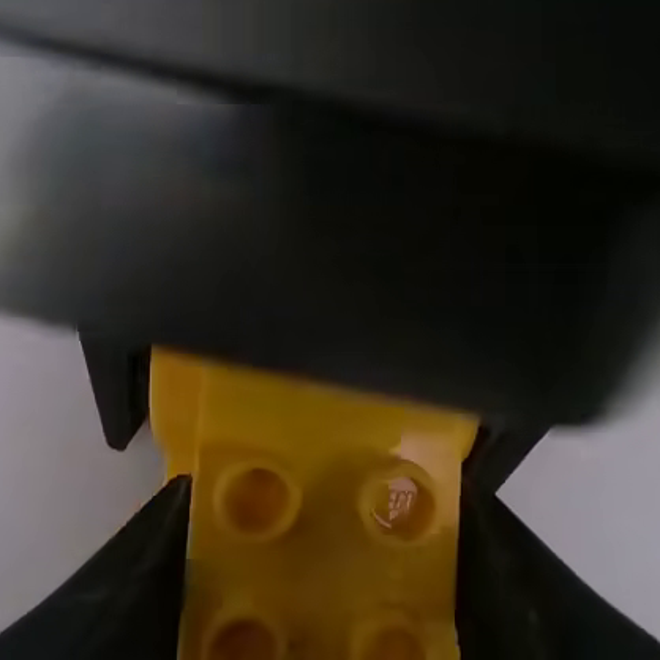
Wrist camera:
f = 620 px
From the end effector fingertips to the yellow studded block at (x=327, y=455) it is 1.6 cm.
